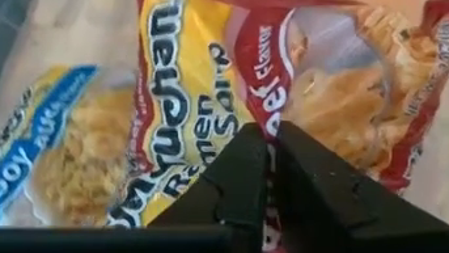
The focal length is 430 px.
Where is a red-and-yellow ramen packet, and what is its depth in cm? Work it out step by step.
Position in the image: (263, 54)
Edges: (137, 88), (431, 121)
Span in the image = sqrt((431 - 137)**2 + (121 - 88)**2) = 296 px
True span ~ 8.0 cm
Depth = focal length * true span / span in the image = 430 * 8.0 / 296 = 11.6 cm
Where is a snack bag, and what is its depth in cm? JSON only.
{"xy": [49, 178], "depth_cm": 17.0}
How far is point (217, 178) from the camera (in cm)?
7.3
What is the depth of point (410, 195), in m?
0.227
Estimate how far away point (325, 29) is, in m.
0.118
